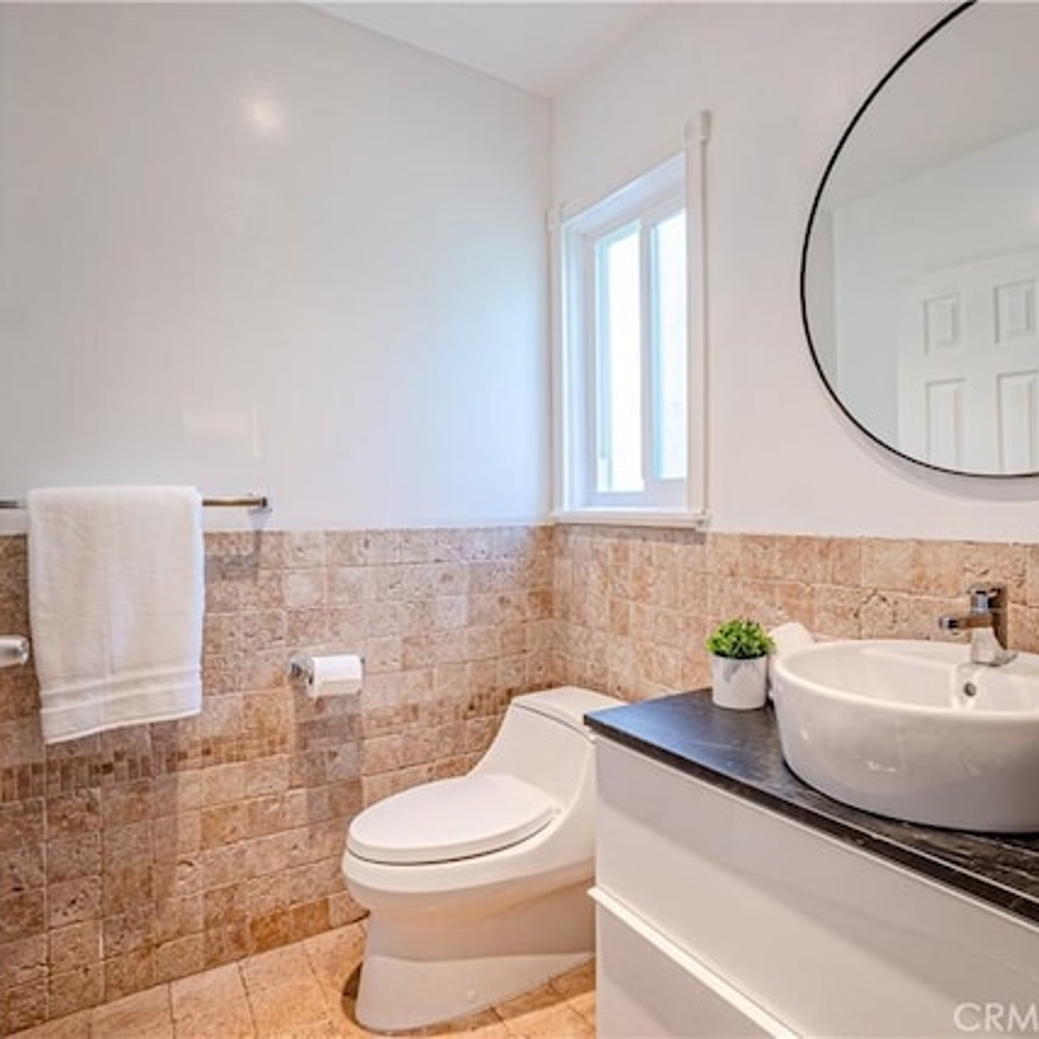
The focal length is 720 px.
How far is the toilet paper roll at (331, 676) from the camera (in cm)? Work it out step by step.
Endpoints: (290, 674), (364, 672)
Physical size ≈ 18.3 cm
Size in pixels = √((364 - 290)² + (674 - 672)²) = 74 px
Distance from the camera = focal length × physical size / size in pixels = 720 × 18.3 / 74 = 178.1 cm
